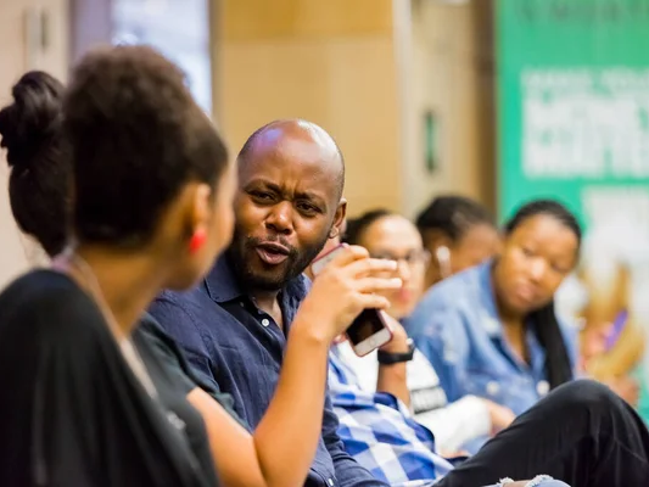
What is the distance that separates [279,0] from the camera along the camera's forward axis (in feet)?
25.3

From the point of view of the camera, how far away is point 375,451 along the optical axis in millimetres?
3707

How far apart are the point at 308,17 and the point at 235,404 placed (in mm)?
4834

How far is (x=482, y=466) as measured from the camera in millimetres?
3400

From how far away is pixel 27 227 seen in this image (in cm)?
258

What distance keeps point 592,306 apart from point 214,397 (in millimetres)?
5975

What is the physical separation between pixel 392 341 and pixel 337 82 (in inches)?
138

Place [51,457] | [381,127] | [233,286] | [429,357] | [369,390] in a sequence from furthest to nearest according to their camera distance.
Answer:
[381,127], [429,357], [369,390], [233,286], [51,457]

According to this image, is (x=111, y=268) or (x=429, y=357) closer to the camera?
(x=111, y=268)

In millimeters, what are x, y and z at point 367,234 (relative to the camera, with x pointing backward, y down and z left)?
(-5657, -24, -113)

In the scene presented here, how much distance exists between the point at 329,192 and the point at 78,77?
3.68 ft

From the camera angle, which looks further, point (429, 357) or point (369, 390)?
point (429, 357)

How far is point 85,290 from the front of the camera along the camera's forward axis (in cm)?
201

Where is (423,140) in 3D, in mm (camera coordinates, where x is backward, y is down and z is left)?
(-8451, -408, -391)

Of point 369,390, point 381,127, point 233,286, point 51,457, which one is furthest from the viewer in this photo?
point 381,127

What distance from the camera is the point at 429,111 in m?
8.57

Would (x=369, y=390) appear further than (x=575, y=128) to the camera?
No

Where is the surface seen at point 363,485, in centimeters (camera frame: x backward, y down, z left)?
(-332, 38, -6)

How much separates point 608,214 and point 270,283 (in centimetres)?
573

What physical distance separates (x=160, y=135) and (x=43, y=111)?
61cm

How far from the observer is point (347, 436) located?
12.2ft

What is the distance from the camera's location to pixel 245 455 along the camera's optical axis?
8.19 feet

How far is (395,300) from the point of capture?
5.60 meters
